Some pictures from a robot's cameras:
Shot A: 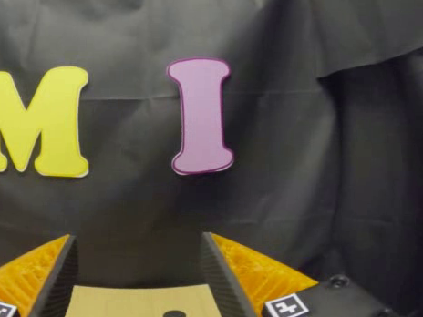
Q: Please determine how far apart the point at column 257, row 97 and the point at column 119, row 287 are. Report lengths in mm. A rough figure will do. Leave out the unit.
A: 684
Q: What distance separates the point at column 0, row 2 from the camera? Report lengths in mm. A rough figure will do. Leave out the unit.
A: 591
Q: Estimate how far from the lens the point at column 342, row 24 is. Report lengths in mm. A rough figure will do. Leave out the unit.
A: 748
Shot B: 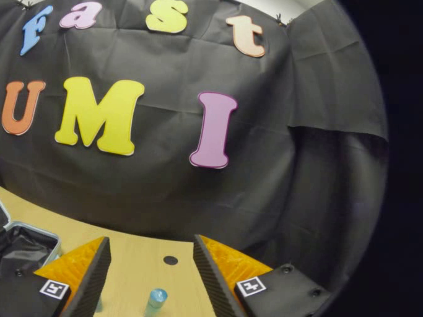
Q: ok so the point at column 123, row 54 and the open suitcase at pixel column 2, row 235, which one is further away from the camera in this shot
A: point at column 123, row 54
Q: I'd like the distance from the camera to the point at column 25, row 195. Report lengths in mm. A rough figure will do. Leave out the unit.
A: 579
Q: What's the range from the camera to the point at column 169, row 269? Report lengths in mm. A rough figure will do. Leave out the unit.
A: 558
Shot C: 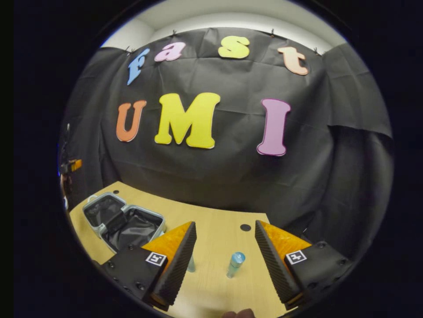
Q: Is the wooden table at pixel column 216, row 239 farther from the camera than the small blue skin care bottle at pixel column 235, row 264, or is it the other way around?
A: wooden table
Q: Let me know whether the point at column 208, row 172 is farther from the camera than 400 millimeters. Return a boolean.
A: True
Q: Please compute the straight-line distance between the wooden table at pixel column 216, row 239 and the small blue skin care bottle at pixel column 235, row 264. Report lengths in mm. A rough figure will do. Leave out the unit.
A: 269
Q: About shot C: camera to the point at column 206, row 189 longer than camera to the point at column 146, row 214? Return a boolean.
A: True
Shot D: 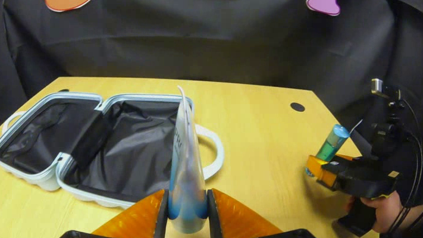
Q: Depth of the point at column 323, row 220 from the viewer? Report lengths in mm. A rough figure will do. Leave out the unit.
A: 262
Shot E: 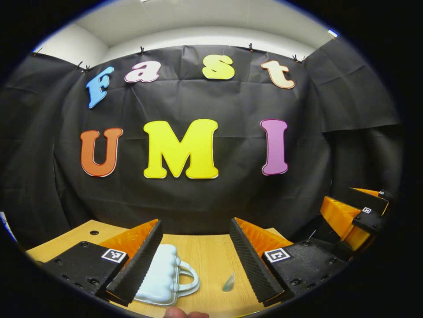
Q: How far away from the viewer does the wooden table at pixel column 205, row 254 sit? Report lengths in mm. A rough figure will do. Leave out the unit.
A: 452
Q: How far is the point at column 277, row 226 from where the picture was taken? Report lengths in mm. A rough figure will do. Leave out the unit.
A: 632
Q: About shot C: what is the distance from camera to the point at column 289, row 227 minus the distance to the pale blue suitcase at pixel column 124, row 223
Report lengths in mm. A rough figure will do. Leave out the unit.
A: 249
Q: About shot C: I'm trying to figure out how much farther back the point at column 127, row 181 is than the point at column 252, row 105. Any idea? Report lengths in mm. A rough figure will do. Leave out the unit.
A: 225
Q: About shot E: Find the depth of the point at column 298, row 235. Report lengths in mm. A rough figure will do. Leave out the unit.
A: 588
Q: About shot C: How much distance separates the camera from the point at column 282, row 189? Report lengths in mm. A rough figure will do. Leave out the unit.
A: 658
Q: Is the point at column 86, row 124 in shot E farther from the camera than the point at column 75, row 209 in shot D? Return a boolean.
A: True
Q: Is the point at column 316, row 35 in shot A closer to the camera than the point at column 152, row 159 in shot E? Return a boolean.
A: False
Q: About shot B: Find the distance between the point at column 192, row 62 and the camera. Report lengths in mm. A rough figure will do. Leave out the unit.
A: 699
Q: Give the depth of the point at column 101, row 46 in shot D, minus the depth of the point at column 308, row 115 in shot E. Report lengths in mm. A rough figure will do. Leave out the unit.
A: -116
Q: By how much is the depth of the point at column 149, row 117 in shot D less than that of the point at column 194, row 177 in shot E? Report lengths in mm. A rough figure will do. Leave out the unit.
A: 144
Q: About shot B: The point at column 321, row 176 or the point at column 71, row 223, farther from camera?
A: point at column 321, row 176
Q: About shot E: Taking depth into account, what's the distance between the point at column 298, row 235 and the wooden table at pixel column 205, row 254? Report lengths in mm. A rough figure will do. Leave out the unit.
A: 549
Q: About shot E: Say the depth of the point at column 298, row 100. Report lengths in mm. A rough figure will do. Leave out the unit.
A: 691
